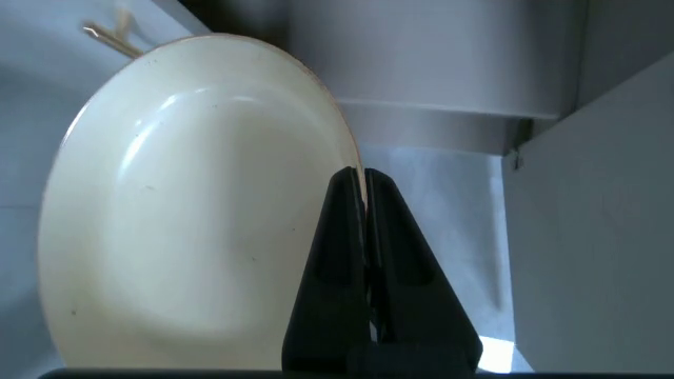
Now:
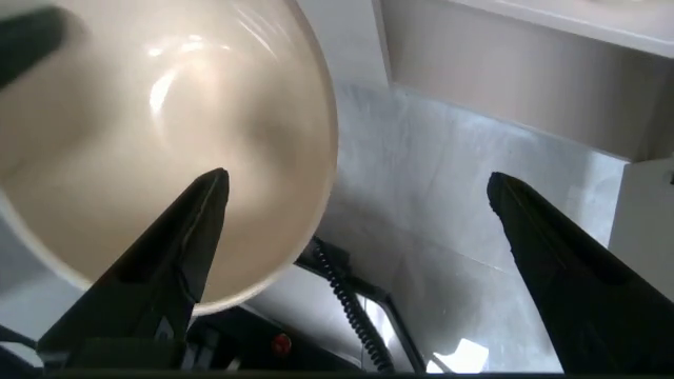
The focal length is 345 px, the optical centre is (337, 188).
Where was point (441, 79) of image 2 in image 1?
[360, 131]
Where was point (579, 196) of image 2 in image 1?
[490, 187]
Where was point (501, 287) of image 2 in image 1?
[454, 271]
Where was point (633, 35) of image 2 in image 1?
[424, 107]
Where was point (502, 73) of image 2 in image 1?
[399, 118]
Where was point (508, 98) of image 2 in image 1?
[407, 134]
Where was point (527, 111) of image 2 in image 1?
[422, 140]
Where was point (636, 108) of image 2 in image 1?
[492, 123]
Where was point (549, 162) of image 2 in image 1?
[462, 168]
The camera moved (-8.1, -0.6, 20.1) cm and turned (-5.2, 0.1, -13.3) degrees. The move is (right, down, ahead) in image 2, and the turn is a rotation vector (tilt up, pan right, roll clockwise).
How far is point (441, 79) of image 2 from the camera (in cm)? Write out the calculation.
In image 1: (360, 131)
Lens distortion: small
Corrected for the turn = (360, 131) rotated by (5.2, -0.1, 13.3) degrees = (376, 105)
Disparity in x = 376 − 441 = -65 px
Pixels from centre = 376 − 337 = 39 px
Depth = (focal length × move right − pixels from centre × move ahead) / disparity = (345 × (-8.1) − 39 × 20.1) / (-65) = (-2794.5 − 783.9) / (-65) = -3578.4 / (-65) = 55.1 cm
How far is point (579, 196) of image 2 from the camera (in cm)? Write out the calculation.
In image 1: (490, 187)
Lens distortion: small
Corrected for the turn = (490, 187) rotated by (5.2, -0.1, 13.3) degrees = (489, 191)
Disparity in x = 489 − 579 = -90 px
Pixels from centre = 489 − 337 = 152 px
Depth = (focal length × move right − pixels from centre × move ahead) / disparity = (345 × (-8.1) − 152 × 20.1) / (-90) = (-2794.5 − 3055.2) / (-90) = -5849.7 / (-90) = 65.0 cm
